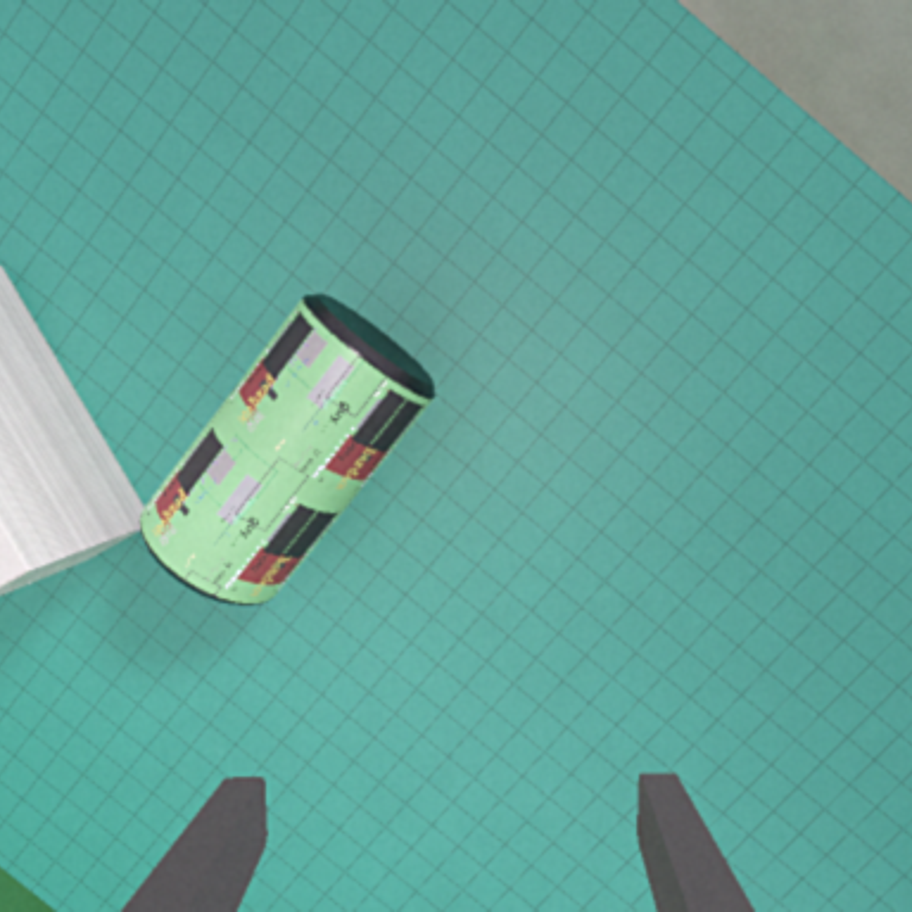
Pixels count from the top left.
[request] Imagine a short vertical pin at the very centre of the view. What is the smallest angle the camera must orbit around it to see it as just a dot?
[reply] About 12 degrees
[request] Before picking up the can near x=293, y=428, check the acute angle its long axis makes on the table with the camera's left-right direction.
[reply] About 51 degrees
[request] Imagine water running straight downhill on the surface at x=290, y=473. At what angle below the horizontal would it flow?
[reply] About 22 degrees
